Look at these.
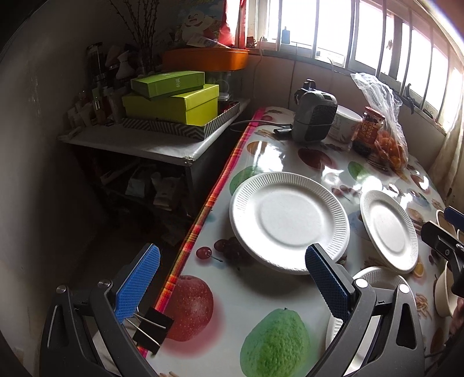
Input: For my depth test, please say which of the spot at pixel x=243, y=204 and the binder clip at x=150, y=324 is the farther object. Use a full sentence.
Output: Between the spot at pixel x=243, y=204 and the binder clip at x=150, y=324, the greater distance from the camera belongs to the spot at pixel x=243, y=204.
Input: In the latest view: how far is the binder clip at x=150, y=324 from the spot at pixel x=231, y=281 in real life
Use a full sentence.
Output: In the real scene, the spot at pixel x=231, y=281 and the binder clip at x=150, y=324 are separated by 10.6 centimetres, point to point.
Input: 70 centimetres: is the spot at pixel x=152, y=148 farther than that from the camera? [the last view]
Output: No
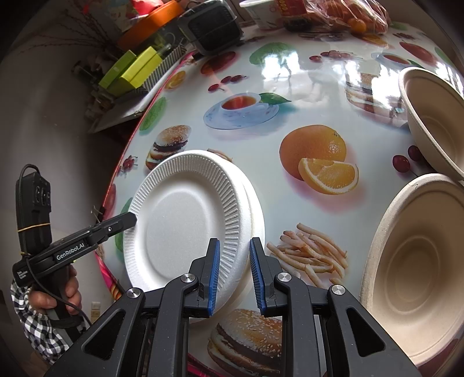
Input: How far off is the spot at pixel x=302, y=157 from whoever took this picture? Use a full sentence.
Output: The camera sees the spot at pixel x=302, y=157 at a depth of 15.3 centimetres.
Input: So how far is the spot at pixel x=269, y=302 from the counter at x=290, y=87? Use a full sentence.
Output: The straight-line distance between the spot at pixel x=269, y=302 and the counter at x=290, y=87 is 22.7 centimetres.
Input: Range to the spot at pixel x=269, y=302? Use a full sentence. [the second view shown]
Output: The spot at pixel x=269, y=302 is at a depth of 6.6 centimetres.
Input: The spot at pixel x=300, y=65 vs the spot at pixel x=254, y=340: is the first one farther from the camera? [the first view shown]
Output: Yes
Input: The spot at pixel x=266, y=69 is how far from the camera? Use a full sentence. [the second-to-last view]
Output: The range from the camera to the spot at pixel x=266, y=69 is 55.9 centimetres.
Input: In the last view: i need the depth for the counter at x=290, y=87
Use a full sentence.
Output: The distance from the camera to the counter at x=290, y=87 is 18.6 centimetres.
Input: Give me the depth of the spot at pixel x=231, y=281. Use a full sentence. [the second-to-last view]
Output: In camera coordinates, the spot at pixel x=231, y=281 has a depth of 18.4 centimetres.
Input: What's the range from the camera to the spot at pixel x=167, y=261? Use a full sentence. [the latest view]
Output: Along the camera's viewing axis, the spot at pixel x=167, y=261 is 17.3 centimetres out.
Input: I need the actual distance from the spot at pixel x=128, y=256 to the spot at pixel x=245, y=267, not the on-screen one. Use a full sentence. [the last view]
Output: The distance from the spot at pixel x=128, y=256 to the spot at pixel x=245, y=267 is 15.2 centimetres.
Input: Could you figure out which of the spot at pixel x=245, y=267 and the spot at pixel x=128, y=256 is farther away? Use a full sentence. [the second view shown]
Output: Seen from the camera, of the spot at pixel x=245, y=267 and the spot at pixel x=128, y=256 the further one is the spot at pixel x=128, y=256.
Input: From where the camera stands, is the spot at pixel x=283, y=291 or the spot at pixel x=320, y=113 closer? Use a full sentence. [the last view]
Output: From the camera's viewpoint, the closer of the spot at pixel x=283, y=291 and the spot at pixel x=320, y=113 is the spot at pixel x=283, y=291.
